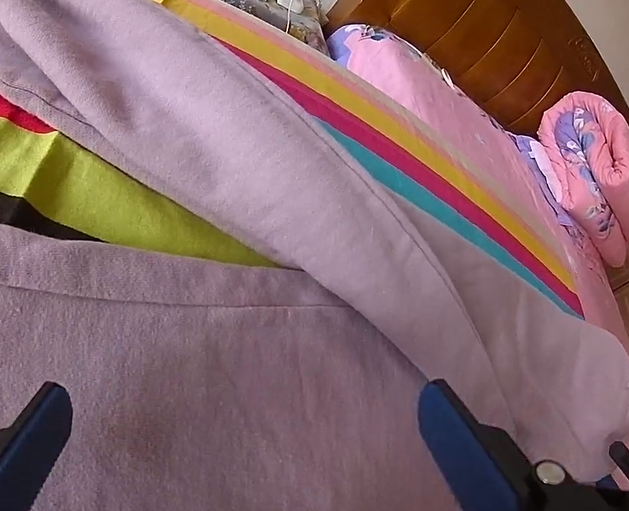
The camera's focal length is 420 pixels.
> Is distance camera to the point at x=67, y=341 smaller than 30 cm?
yes
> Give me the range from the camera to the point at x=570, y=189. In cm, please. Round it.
About 133 cm.
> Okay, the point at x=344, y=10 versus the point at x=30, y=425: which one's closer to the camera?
It's the point at x=30, y=425.
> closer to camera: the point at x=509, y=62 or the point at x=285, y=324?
The point at x=285, y=324 is nearer the lens.
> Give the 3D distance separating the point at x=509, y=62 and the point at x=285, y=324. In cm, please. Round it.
Roughly 160 cm in a straight line.
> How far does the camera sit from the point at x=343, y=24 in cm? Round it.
About 125 cm from the camera.
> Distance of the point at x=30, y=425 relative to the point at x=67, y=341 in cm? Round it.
I'd say 6 cm.
